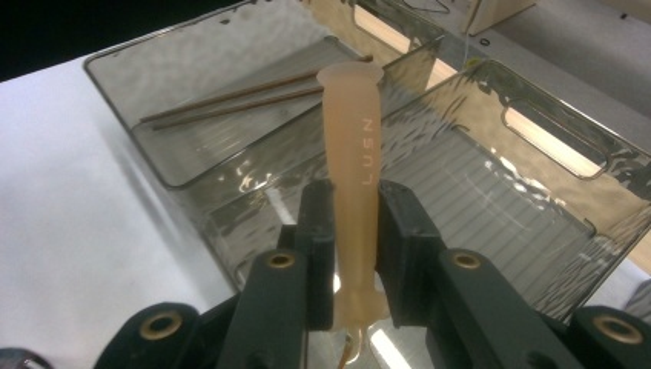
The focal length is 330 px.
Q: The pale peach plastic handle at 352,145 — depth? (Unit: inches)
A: 3.2 inches
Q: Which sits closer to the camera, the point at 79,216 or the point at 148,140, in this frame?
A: The point at 79,216
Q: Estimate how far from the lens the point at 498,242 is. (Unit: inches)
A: 10.2 inches
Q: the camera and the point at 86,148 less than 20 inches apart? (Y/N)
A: Y
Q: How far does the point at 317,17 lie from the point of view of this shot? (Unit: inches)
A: 15.4 inches
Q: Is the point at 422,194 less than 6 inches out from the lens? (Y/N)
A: N
